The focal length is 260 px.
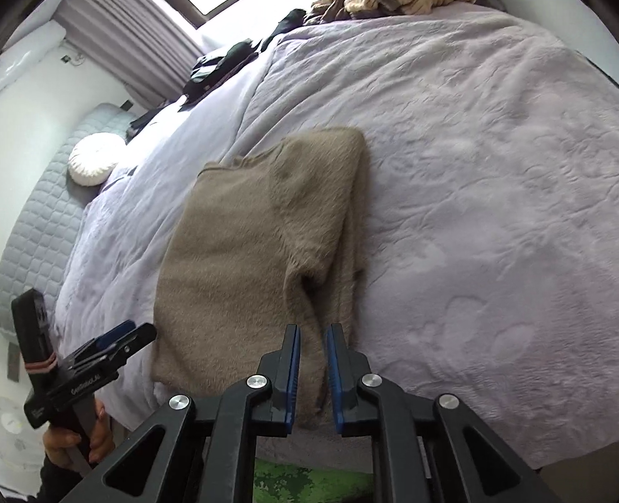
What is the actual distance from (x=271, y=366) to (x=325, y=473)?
0.789ft

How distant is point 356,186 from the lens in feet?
0.664

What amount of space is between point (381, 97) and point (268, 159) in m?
0.174

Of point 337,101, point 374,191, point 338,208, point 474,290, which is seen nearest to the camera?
point 474,290

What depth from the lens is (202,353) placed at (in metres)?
0.169

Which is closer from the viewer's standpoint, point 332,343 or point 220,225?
point 332,343

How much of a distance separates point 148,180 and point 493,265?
0.701 m

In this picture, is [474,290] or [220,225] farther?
[220,225]

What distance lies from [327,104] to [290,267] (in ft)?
0.957

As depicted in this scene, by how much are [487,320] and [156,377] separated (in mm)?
278

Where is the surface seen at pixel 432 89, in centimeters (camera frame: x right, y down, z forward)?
(15.5, -21.1, 25.1)

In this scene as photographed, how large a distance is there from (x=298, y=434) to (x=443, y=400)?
125 mm

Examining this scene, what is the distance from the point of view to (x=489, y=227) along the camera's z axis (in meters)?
0.145

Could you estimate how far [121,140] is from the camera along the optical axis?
1107 millimetres

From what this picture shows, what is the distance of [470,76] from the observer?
0.741 feet

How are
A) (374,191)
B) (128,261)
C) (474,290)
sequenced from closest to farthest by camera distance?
(474,290) → (374,191) → (128,261)

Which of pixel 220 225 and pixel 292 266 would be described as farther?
pixel 220 225

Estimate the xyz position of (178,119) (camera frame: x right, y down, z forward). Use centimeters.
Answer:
(-47.7, -49.3, 75.6)

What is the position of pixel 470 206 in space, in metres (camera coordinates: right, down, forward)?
(0.121, -0.036, 0.163)

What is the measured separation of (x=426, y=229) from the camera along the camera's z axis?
17.3 centimetres

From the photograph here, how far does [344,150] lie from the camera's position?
20.4 cm

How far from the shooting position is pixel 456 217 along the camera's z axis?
165 millimetres

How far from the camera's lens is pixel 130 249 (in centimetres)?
43.6
